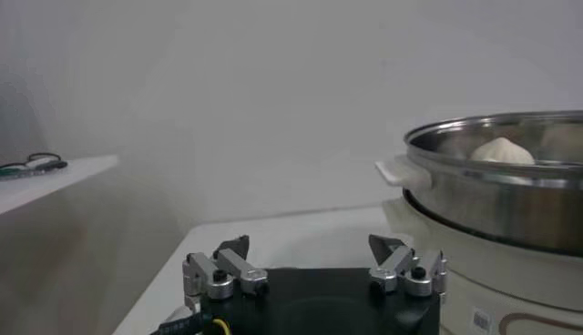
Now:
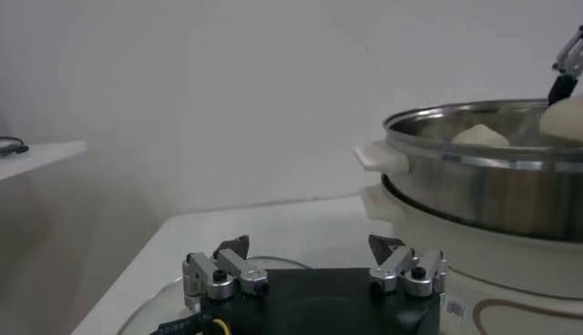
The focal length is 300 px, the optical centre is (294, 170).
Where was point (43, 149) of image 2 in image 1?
[80, 164]
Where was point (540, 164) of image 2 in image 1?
[564, 182]
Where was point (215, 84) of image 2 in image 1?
[238, 99]
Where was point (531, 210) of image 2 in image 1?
[556, 227]
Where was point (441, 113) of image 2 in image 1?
[462, 126]
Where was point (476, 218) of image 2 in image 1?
[502, 234]
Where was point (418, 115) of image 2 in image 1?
[439, 128]
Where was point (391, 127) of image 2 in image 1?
[411, 142]
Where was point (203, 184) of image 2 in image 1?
[226, 195]
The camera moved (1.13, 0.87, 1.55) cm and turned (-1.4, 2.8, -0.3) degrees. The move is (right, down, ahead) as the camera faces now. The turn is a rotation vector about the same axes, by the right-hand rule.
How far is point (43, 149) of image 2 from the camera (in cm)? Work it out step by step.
Same point in image 1: (80, 164)
Lens distortion: small
Without the rotation = (80, 164) rotated by (1.4, -2.8, 0.3) degrees = (57, 155)
Disparity in x = 57 - 43 = 14 px
Pixels from centre = 57 - 294 = -237 px
Depth = (focal length * move right - pixels from centre * move ahead) / disparity = (300 * 1.13 - (-237) * 1.55) / 14 = (339 - (-367.35)) / 14 = 706.35 / 14 = 50.5 cm
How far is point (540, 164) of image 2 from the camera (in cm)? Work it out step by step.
Same point in image 1: (564, 182)
Lens distortion: small
Without the rotation = (564, 182) rotated by (1.4, -2.8, 0.3) degrees = (538, 176)
Disparity in y = 176 - 164 = 12 px
Pixels from centre = 176 - 170 = 6 px
Depth = (focal length * move down - pixels from centre * move ahead) / disparity = (300 * 0.87 - 6 * 1.55) / 12 = (261 - 9.3) / 12 = 251.7 / 12 = 21.0 cm
